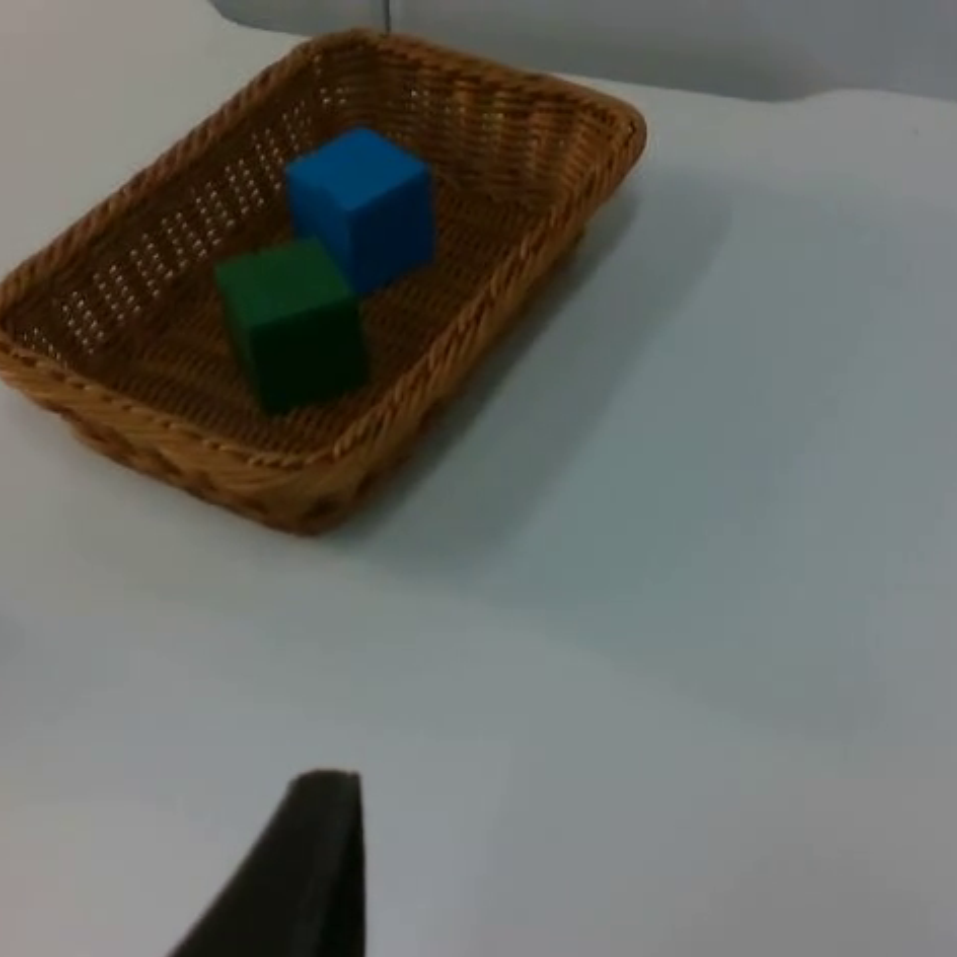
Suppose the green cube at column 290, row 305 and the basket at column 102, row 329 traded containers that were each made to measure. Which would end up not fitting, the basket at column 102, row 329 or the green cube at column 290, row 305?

the basket

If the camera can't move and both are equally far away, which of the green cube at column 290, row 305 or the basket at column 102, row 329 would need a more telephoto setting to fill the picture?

the green cube

